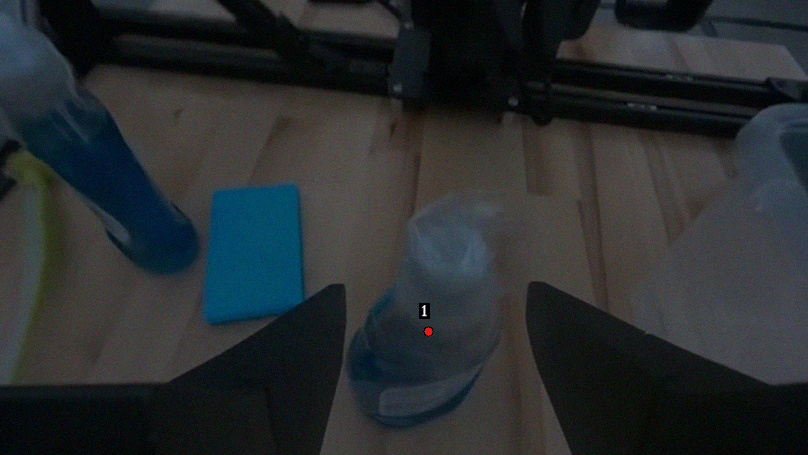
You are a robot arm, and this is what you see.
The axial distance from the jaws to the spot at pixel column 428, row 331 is 1.5 centimetres.
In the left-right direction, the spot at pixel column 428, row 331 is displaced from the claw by 0.2 centimetres left.
